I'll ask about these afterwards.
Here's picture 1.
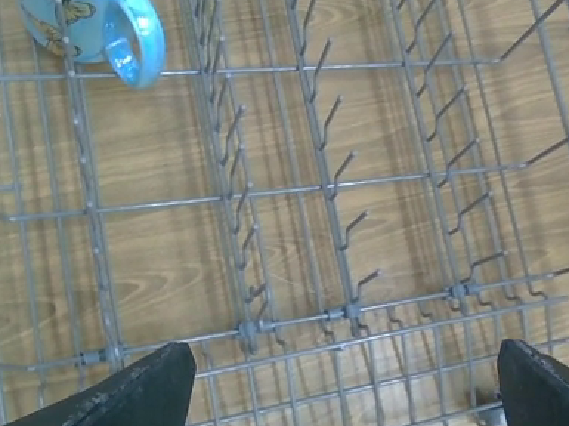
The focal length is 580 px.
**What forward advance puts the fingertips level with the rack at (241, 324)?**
Around 187 mm.

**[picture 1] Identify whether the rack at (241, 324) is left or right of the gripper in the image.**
Left.

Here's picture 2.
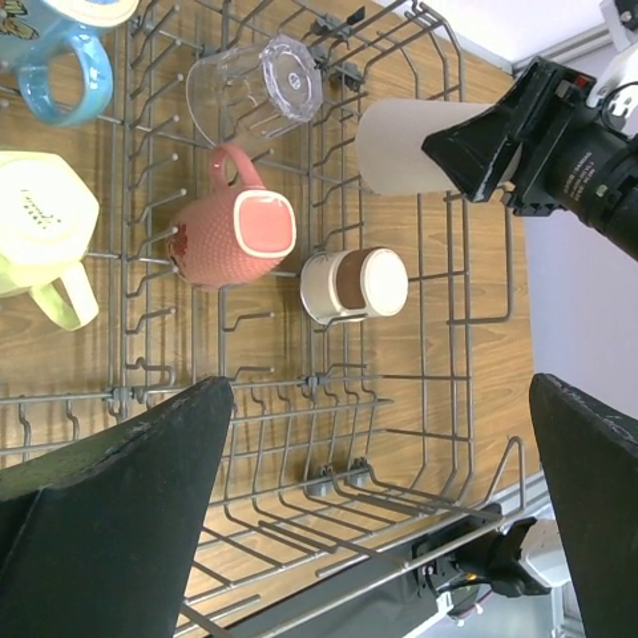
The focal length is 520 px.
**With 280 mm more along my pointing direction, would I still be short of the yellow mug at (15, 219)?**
No.

